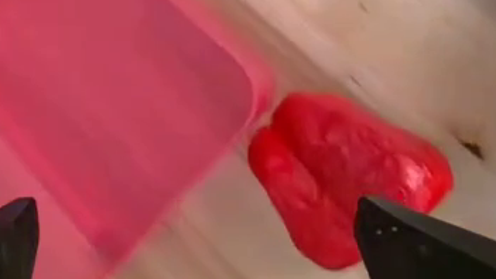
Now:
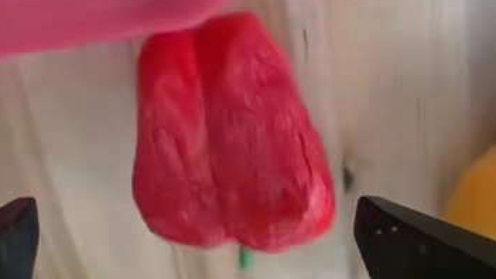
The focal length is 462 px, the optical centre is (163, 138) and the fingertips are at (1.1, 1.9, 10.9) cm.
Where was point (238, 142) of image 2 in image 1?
[335, 170]
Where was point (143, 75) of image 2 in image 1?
[257, 170]
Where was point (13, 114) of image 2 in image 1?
[208, 258]
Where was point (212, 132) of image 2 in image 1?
[317, 176]
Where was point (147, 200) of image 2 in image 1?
[310, 249]
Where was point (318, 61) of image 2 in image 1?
[375, 87]
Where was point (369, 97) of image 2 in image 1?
[432, 83]
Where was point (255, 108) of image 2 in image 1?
[331, 143]
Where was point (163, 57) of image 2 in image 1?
[261, 151]
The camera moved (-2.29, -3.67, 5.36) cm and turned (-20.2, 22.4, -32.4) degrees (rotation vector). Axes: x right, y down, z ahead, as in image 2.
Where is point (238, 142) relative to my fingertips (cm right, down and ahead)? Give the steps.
In image 1: (335, 170)
Lens distortion: small
With the camera's turn undone = (335, 170) rotated by (20.2, -22.4, 32.4) degrees = (159, 49)
Parallax in y = 49 - 142 = -93 px
Pixels from centre = 49 - 138 = -89 px
Depth = (focal length × move down - pixels from centre × move ahead) / parallax = (462 × (-3.67) - (-89) × 5.36) / (-93) = (-1695.54 - (-477.04)) / (-93) = -1218.5 / (-93) = 13.1 cm
Right of the camera = (x - centre x) × depth / focal length = (238 - 163) × 13.1 / 462 = 2.1 cm
Down from the camera = (y - centre y) × depth / focal length = (142 - 138) × 13.1 / 462 = 0.1 cm
From the fingertips = (right, down, depth) - fingertips = (2.1, 0.1, 13.1) - (1.1, 1.9, 10.9) = (1.0, -1.8, 2.2) cm
Would closing now pinch that exact spot? no
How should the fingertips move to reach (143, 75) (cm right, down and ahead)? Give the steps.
In image 1: (257, 170)
Lens distortion: small
With the camera's turn undone = (257, 170) rotated by (20.2, -22.4, 32.4) degrees = (96, 6)
Parallax in y = 6 - 75 = -69 px
Pixels from centre = 6 - 138 = -132 px
Depth = (focal length × move down - pixels from centre × move ahead) / parallax = (462 × (-3.67) - (-132) × 5.36) / (-69) = (-1695.54 - (-707.52)) / (-69) = -988.02 / (-69) = 14.3 cm
Right of the camera = (x - centre x) × depth / focal length = (143 - 163) × 14.3 / 462 = -0.6 cm
Down from the camera = (y - centre y) × depth / focal length = (75 - 138) × 14.3 / 462 = -2.0 cm
From the fingertips = (right, down, depth) - fingertips = (-0.6, -2.0, 14.3) - (1.1, 1.9, 10.9) = (-1.7, -3.9, 3.4) cm
Would closing now pinch that exact spot? no
